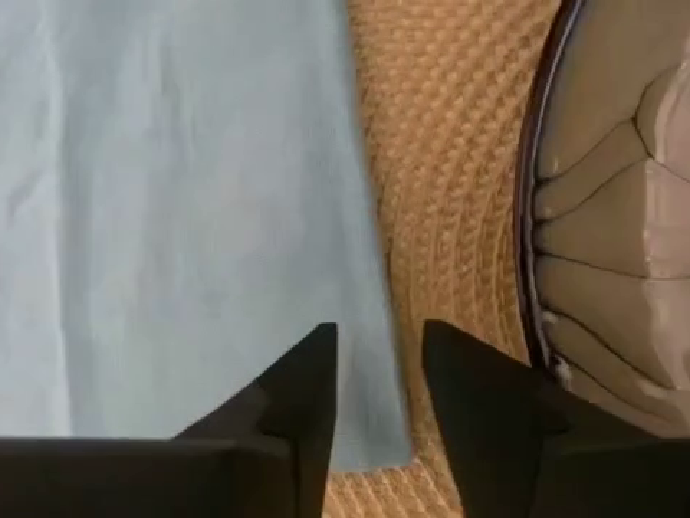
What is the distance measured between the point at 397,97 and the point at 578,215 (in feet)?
0.202

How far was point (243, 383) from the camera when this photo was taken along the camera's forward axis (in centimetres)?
14.4

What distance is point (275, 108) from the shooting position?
0.476ft

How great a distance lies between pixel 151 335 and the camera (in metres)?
0.158

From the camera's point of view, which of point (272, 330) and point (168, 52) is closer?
point (272, 330)

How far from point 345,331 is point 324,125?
0.061 metres

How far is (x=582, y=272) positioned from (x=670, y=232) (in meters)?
0.020

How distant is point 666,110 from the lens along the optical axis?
0.307 ft

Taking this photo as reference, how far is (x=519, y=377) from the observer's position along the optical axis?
2.95 inches

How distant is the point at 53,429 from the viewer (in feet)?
0.569

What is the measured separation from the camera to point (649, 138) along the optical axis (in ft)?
0.308

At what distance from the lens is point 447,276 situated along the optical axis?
12.3cm

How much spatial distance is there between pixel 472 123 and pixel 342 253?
0.163 feet

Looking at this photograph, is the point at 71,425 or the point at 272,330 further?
the point at 71,425

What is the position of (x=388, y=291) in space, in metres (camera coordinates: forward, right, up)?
(0.129, 0.012, -0.009)

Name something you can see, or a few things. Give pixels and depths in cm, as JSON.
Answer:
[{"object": "dish", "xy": [654, 216], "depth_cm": 9.4}, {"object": "napkin", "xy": [122, 216], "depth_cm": 16.6}]

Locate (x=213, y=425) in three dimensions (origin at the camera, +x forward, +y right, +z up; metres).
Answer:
(0.061, -0.017, -0.022)

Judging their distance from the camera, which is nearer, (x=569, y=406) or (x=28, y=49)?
(x=569, y=406)
